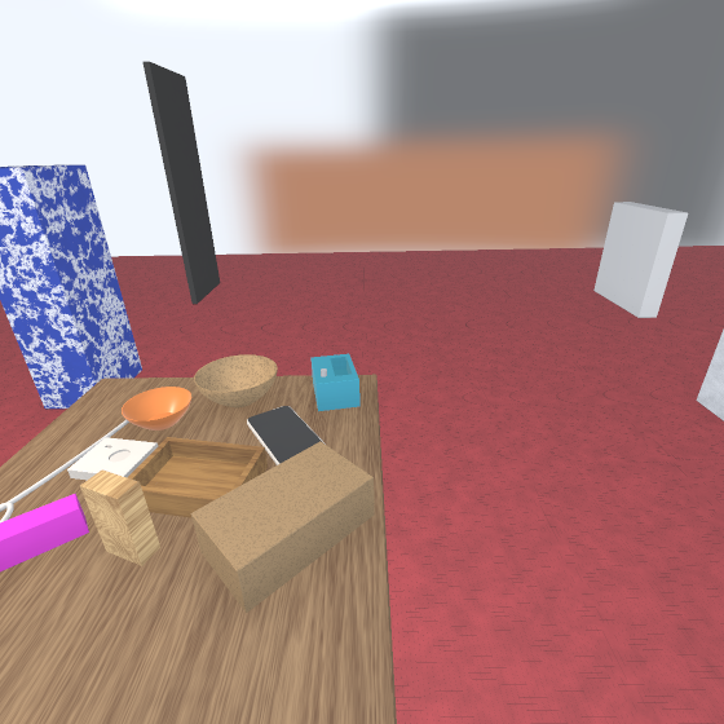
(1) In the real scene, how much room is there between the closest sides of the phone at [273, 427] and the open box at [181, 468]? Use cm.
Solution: 1 cm
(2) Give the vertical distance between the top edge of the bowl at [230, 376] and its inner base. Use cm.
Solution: 5 cm
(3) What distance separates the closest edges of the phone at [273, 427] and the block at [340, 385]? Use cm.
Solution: 4 cm
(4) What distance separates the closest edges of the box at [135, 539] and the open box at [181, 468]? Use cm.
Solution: 3 cm
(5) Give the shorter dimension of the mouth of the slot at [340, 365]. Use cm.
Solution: 3 cm
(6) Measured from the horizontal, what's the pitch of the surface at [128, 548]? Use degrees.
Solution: 90°
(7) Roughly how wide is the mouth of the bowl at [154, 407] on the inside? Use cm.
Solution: 10 cm
